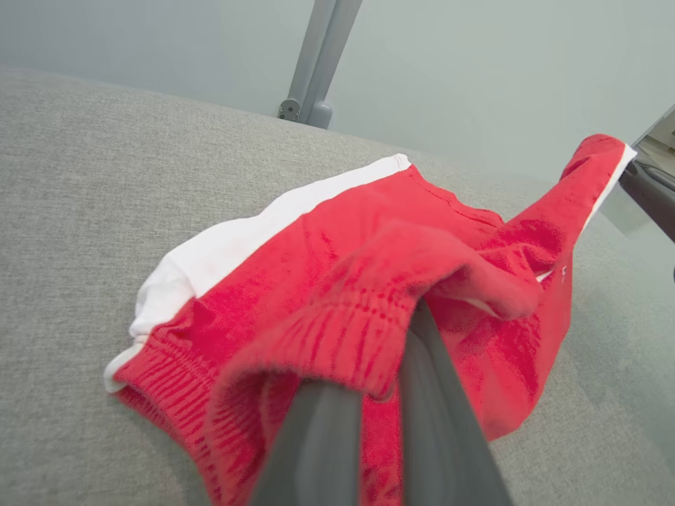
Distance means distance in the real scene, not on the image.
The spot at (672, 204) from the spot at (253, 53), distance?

approximately 58.0 cm

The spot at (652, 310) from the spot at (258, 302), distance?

approximately 44.3 cm

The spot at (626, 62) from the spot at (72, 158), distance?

approximately 104.7 cm

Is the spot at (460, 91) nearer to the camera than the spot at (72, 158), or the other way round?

the spot at (72, 158)

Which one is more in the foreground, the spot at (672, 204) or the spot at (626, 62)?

the spot at (672, 204)

